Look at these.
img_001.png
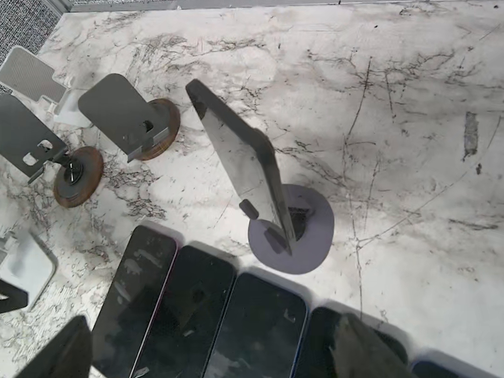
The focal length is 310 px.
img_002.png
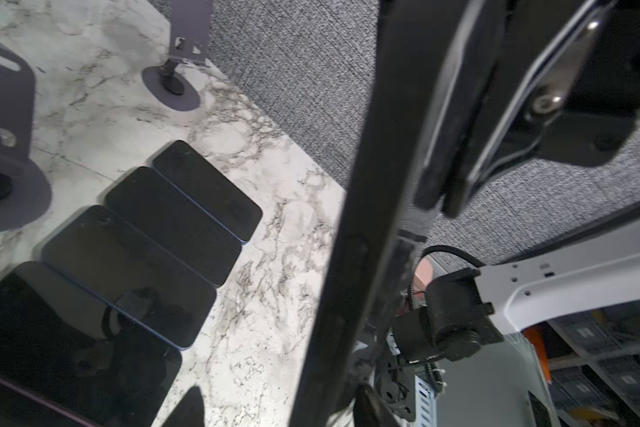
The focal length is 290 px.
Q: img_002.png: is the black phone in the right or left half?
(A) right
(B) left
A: (B)
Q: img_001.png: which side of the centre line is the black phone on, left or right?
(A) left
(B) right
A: (A)
